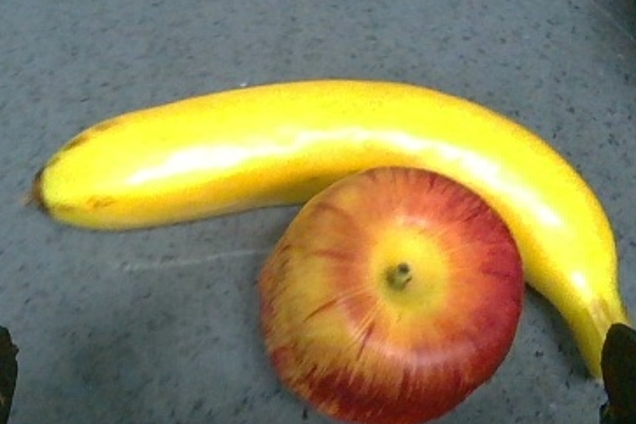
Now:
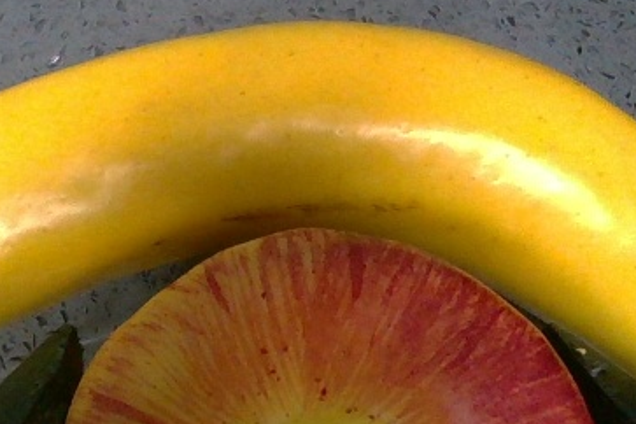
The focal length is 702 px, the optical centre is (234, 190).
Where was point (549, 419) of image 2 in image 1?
[502, 247]
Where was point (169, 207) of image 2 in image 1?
[325, 158]
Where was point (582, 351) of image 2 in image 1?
on the gripper
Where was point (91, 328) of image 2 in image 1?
[252, 231]
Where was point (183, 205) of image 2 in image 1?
[332, 159]
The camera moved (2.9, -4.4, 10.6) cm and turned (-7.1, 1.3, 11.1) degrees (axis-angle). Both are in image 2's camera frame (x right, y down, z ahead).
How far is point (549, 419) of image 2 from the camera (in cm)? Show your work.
Same point in image 1: (502, 247)
Lens distortion: small
With the camera's turn undone = (502, 247) rotated by (7.1, -1.3, -11.1) degrees = (482, 109)
Disparity in y = 109 - 419 = -310 px
Pixels from centre = 109 - 190 = -81 px
Depth = (focal length * move down - pixels from centre * move ahead) / disparity = (702 * (-4.4) - (-81) * 10.6) / (-310) = (-3088.8 - (-858.6)) / (-310) = -2230.2 / (-310) = 7.2 cm
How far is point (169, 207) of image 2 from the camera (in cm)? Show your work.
Same point in image 1: (325, 158)
Lens distortion: small
With the camera's turn undone = (325, 158) rotated by (7.1, -1.3, -11.1) degrees = (294, 55)
Disparity in y = 55 - 207 = -152 px
Pixels from centre = 55 - 190 = -135 px
Depth = (focal length * move down - pixels from centre * move ahead) / disparity = (702 * (-4.4) - (-135) * 10.6) / (-152) = (-3088.8 - (-1431)) / (-152) = -1657.8 / (-152) = 10.9 cm
